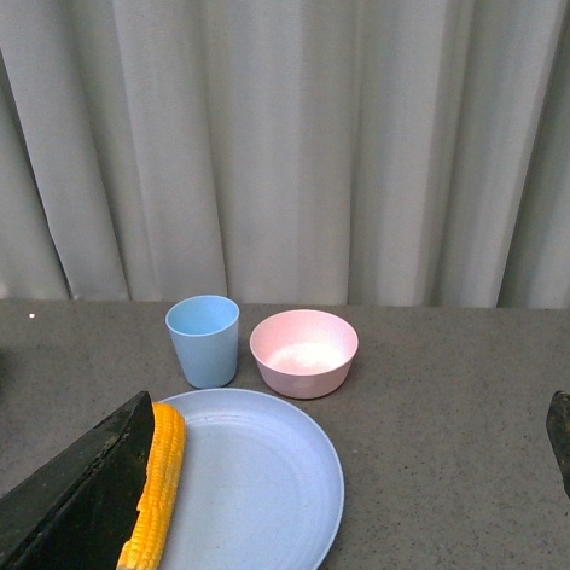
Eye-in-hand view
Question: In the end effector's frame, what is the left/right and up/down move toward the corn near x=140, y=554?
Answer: Left: 4.7 inches, down: 9.9 inches.

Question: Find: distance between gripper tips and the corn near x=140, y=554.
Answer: ~11.9 inches.

